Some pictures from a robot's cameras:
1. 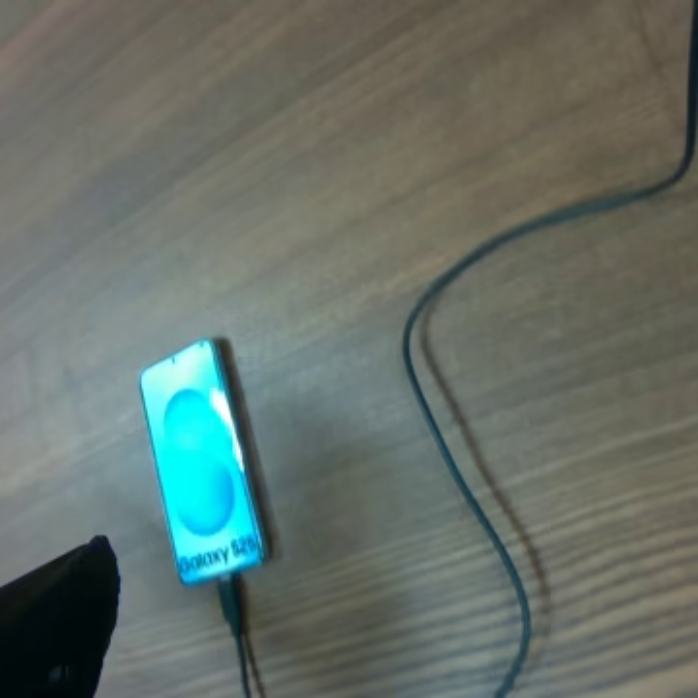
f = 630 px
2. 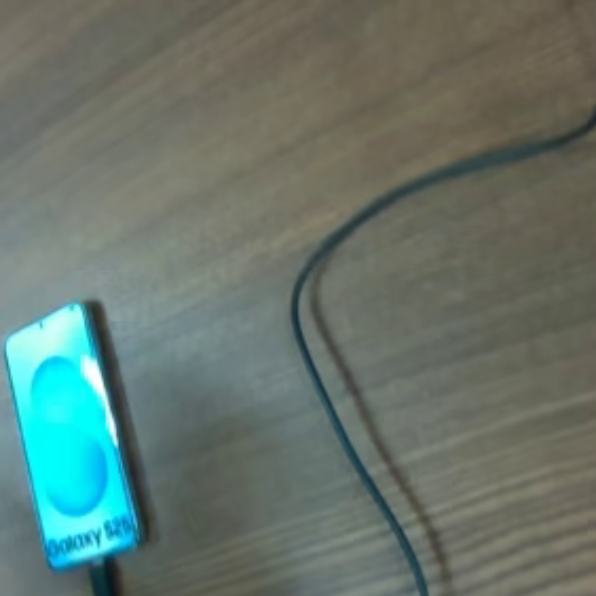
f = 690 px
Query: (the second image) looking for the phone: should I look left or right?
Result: Left.
